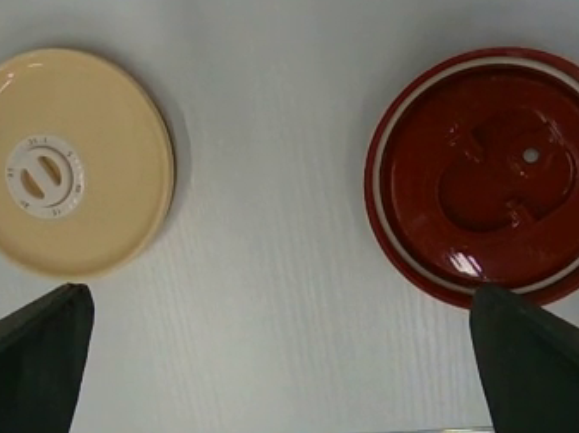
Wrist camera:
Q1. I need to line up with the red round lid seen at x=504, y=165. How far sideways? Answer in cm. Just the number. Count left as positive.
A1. -9.9

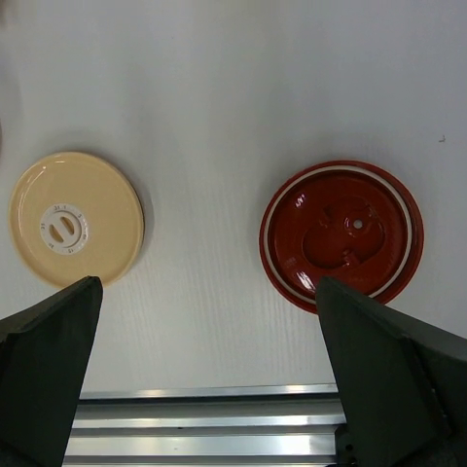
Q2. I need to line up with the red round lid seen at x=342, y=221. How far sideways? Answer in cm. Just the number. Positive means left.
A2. -10.0

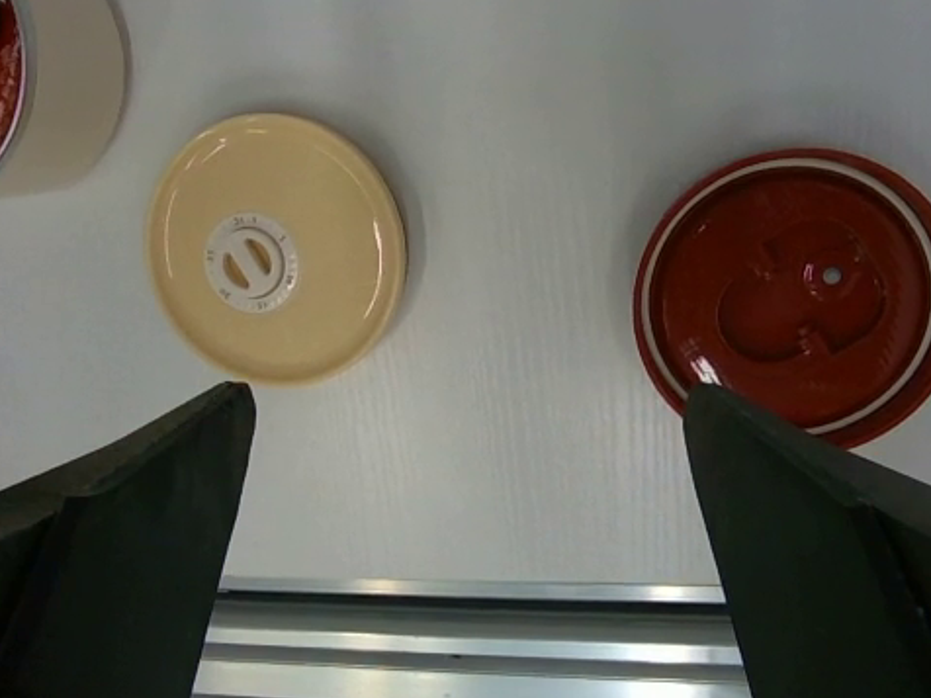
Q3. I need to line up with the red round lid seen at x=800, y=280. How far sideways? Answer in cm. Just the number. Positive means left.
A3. -12.6

